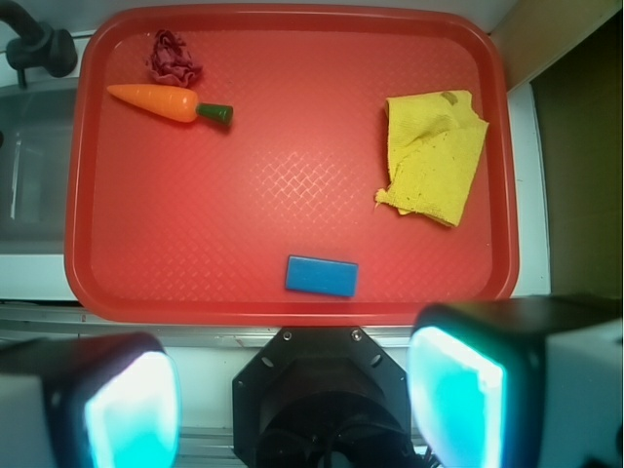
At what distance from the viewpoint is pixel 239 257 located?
287 mm

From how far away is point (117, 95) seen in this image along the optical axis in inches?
11.40

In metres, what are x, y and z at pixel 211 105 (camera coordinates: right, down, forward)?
(-0.076, -0.118, 0.282)

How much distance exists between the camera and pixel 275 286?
286mm

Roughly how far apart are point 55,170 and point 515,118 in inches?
17.82

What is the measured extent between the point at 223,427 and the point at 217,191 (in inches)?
8.27

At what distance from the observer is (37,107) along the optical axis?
295mm

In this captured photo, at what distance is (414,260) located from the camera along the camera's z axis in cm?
29.2

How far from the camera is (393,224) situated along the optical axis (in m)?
0.294

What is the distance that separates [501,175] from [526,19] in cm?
13.7

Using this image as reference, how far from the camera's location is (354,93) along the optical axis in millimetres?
302

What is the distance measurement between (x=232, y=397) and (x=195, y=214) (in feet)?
0.527

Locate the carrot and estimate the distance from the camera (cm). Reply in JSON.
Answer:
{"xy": [161, 102], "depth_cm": 28.1}

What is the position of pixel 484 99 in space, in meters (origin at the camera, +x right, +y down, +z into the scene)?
(0.180, -0.133, 0.296)

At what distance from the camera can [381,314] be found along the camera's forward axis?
27.6 cm
